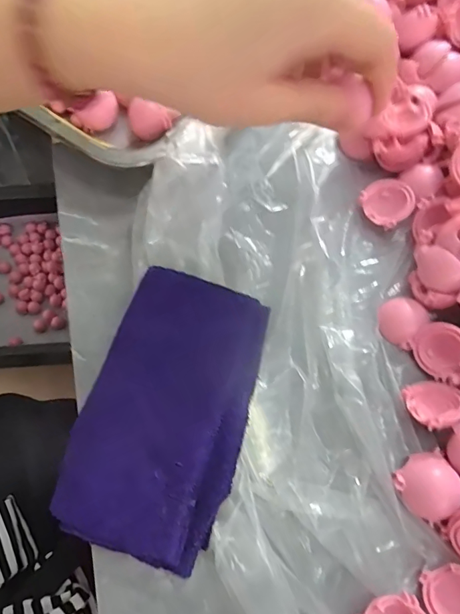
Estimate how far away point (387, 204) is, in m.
0.274
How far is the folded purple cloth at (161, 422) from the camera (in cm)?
23.6
